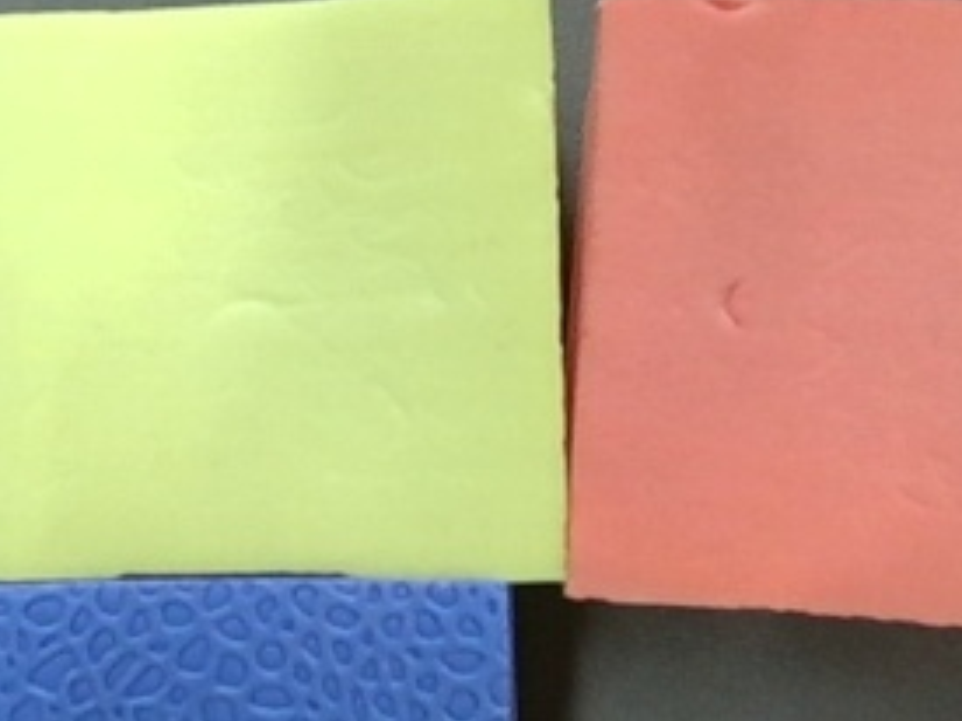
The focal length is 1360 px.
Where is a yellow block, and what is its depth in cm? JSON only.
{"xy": [264, 320], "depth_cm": 13.6}
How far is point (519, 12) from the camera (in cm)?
13.3
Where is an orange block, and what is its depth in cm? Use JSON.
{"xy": [907, 243], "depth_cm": 12.7}
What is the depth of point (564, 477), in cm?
13.2
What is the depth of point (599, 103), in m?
0.132
